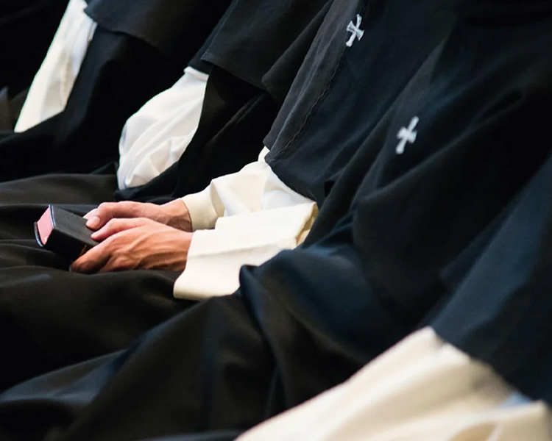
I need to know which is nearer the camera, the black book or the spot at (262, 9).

black book

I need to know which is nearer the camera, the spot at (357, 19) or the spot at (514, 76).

spot at (514, 76)

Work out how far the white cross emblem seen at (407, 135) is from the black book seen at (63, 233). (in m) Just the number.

0.52

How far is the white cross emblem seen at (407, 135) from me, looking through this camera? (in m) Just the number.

1.37

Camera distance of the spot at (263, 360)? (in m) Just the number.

1.33

